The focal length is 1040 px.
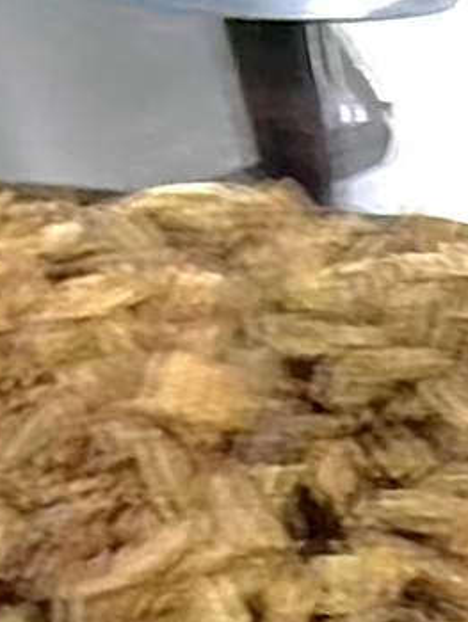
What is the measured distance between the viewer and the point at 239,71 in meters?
0.57

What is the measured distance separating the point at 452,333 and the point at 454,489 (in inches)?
3.02

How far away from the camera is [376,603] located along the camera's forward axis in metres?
0.44

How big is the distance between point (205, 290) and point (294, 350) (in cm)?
6.3

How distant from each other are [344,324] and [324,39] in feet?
1.02

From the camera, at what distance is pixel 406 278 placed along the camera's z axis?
21.25 inches

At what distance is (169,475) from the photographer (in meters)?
0.48

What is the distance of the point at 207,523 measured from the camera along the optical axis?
463 mm

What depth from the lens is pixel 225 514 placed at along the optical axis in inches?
18.23

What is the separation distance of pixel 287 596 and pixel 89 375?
0.14 meters

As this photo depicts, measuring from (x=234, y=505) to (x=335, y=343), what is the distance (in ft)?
0.29

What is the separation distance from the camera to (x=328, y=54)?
74.4 cm

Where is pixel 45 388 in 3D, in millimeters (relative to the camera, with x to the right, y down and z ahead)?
(-90, 37, 518)

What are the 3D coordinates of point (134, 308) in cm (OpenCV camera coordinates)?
(-5.0, -0.2, 53.6)

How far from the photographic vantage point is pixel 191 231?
1.876 feet

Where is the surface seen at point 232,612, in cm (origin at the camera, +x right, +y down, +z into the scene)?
(0.0, 12.1, 43.4)

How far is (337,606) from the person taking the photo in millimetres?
443
